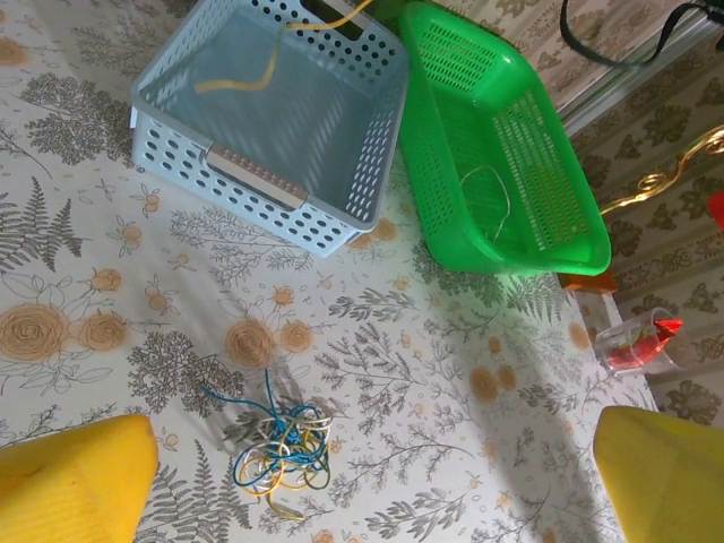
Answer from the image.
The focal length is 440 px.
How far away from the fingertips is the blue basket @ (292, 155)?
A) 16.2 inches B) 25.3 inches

A

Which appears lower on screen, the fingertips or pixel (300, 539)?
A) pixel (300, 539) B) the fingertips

A

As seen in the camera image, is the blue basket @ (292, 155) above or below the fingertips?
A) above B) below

A

